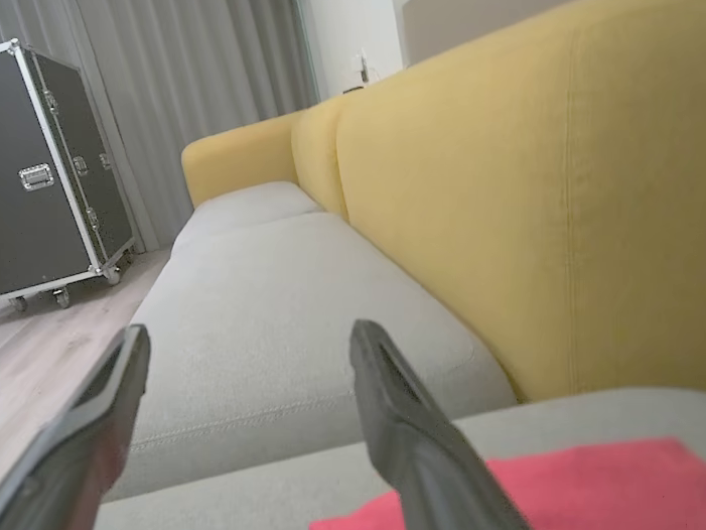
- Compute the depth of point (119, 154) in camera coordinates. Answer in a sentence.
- Point (119, 154) sits about 3.34 m away.
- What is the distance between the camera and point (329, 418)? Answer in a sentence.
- I'd say 0.55 m.
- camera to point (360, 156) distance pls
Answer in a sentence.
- Point (360, 156) sits about 1.26 m away.
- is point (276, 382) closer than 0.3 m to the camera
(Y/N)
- N
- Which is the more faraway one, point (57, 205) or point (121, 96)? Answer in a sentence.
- I'd go with point (121, 96).
